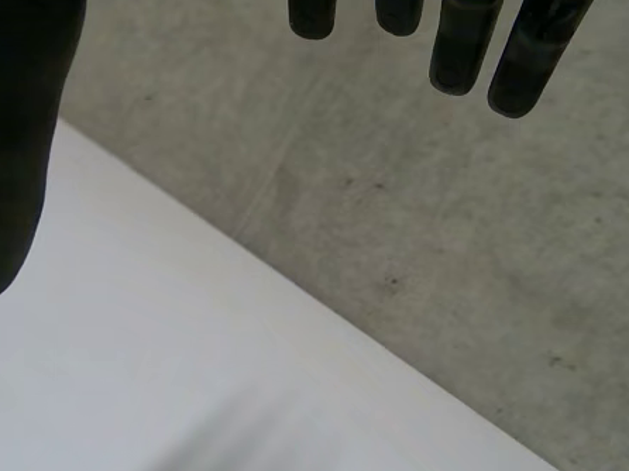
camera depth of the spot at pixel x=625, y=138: 23.2 inches
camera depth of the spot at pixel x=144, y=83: 30.2 inches
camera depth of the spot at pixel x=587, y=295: 24.5 inches
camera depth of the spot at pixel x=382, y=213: 26.9 inches
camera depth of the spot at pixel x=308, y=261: 28.5 inches
